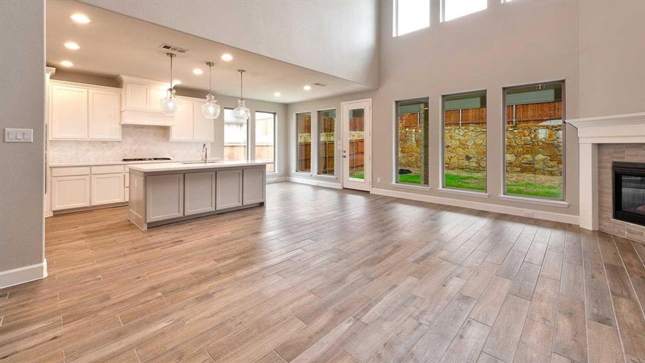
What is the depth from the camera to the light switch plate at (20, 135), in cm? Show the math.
Edges: (4, 135), (33, 135)
True span across the line of sight: about 24.9 cm
Span in pixels = 33 - 4 = 29 px
Focal length: about 290 px
Depth = focal length * true span / span in pixels = 290 * 24.9 / 29 = 249.0 cm
